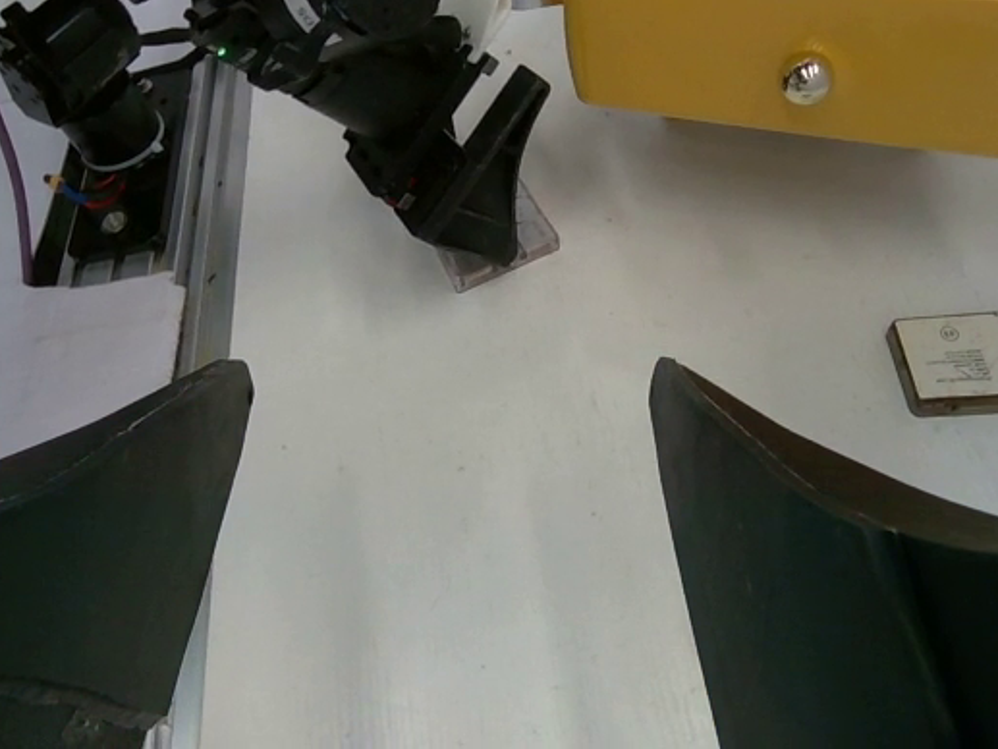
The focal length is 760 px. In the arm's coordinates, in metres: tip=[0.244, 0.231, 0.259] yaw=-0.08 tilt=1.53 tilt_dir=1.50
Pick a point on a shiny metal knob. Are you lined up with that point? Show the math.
Shiny metal knob: pixel (809, 74)
Going straight down, the gripper lands at: (537, 651)
Gap right in the picture ≈ 0.135 m
Gap up in the picture ≈ 0.193 m
Picture right, in the arm's axes = (cos(yaw), sin(yaw)) = (cos(-0.08), sin(-0.08)) = (0.997, -0.080)
Picture up, in the arm's axes = (-sin(yaw), cos(yaw)) = (0.080, 0.997)
Move = gap right × picture right + gap up × picture up = 0.135 × (0.997, -0.080) + 0.193 × (0.080, 0.997) = (0.150, 0.182) m
Goal = tip + move = (0.244, 0.231) + (0.150, 0.182) = (0.394, 0.413) m
Distance to move = √(0.150² + 0.182²) = 0.236 m
Lined up (within 0.02 m)? 0.236 ≥ 0.02, so no
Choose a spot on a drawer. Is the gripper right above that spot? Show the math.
Drawer: pixel (968, 55)
Going straight down, the gripper lands at: (537, 651)
Gap right in the picture ≈ 0.190 m
Gap up in the picture ≈ 0.182 m
Picture right, in the arm's axes = (cos(yaw), sin(yaw)) = (cos(-0.08), sin(-0.08)) = (0.997, -0.080)
Picture up, in the arm's axes = (-sin(yaw), cos(yaw)) = (0.080, 0.997)
Move = gap right × picture right + gap up × picture up = 0.190 × (0.997, -0.080) + 0.182 × (0.080, 0.997) = (0.204, 0.166) m
Goal = tip + move = (0.244, 0.231) + (0.204, 0.166) = (0.448, 0.397) m
Distance to move = √(0.204² + 0.166²) = 0.263 m
Lined up (within 0.02 m)? 0.263 ≥ 0.02, so no
